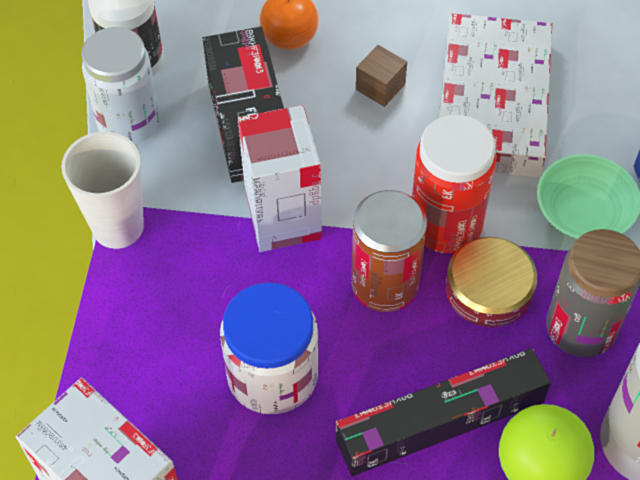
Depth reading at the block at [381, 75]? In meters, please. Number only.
1.311

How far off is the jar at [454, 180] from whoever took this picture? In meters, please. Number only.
1.133

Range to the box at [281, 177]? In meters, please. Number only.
1.142

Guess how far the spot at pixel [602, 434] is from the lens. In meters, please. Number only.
1.133

